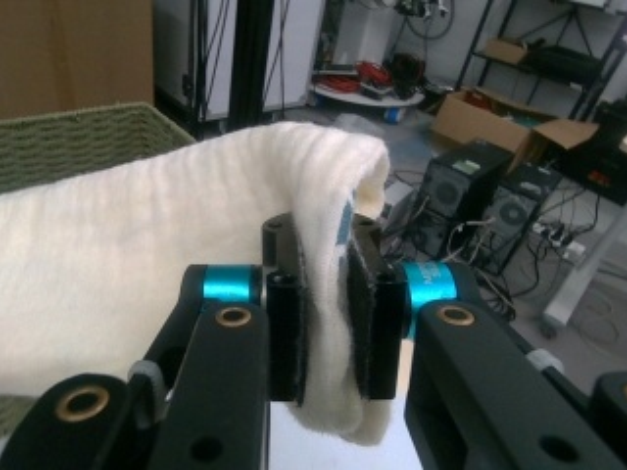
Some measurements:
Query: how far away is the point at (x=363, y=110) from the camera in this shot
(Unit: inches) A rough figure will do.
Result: 114
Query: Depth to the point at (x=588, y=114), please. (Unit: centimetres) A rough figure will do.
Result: 252
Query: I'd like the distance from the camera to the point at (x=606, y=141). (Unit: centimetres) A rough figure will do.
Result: 235
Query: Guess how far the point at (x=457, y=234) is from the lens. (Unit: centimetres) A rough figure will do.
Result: 164
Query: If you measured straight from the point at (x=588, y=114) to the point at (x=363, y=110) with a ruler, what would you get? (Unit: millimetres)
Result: 1272
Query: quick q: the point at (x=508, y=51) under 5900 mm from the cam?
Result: Yep
